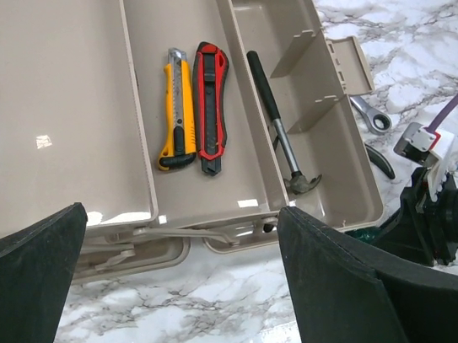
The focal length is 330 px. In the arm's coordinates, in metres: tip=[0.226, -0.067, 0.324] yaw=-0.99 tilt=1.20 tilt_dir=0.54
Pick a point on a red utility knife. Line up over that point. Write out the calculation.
Red utility knife: at (210, 66)
Going straight down, the gripper lands at: (170, 261)
Gap right in the picture ~ 0.037 m
Gap up in the picture ~ 0.199 m
Picture right, in the arm's axes = (cos(yaw), sin(yaw)) = (cos(-0.99), sin(-0.99)) = (0.549, -0.836)
Picture up, in the arm's axes = (-sin(yaw), cos(yaw)) = (0.836, 0.549)
Move = gap right * picture right + gap up * picture up = 0.037 * (0.549, -0.836) + 0.199 * (0.836, 0.549) = (0.187, 0.078) m
Target = tip + move = (0.226, -0.067) + (0.187, 0.078) = (0.413, 0.011) m
Length of the move = sqrt(0.187**2 + 0.078**2) = 0.203 m
Lined up already (within 0.02 m)? 0.203 >= 0.02, so no
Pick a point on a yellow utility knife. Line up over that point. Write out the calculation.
Yellow utility knife: at (179, 153)
Going straight down, the gripper lands at: (170, 261)
Gap right in the picture ~ 0.004 m
Gap up in the picture ~ 0.095 m
Picture right, in the arm's axes = (cos(yaw), sin(yaw)) = (cos(-0.99), sin(-0.99)) = (0.549, -0.836)
Picture up, in the arm's axes = (-sin(yaw), cos(yaw)) = (0.836, 0.549)
Move = gap right * picture right + gap up * picture up = 0.004 * (0.549, -0.836) + 0.095 * (0.836, 0.549) = (0.082, 0.049) m
Target = tip + move = (0.226, -0.067) + (0.082, 0.049) = (0.308, -0.018) m
Length of the move = sqrt(0.082**2 + 0.049**2) = 0.096 m
Lined up already (within 0.02 m)? 0.096 >= 0.02, so no
